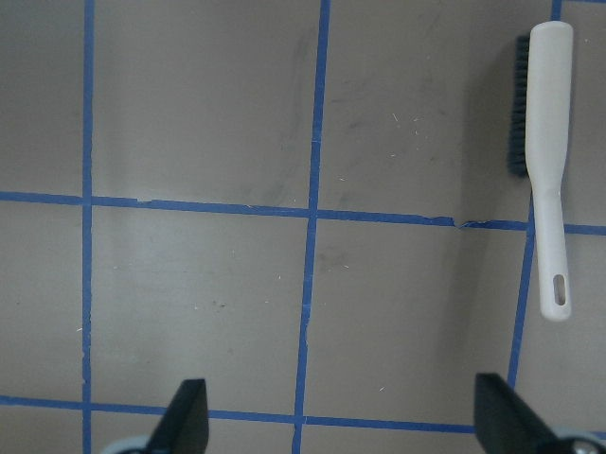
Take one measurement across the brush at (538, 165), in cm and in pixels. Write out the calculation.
Real size ~ 26.3 cm
Edge pixels: (538, 284), (540, 24)
Size in pixels = sqrt((540 - 538)**2 + (284 - 24)**2) = 260 px
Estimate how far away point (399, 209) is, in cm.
47.0
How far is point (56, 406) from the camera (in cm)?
50.4
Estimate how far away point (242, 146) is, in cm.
46.3
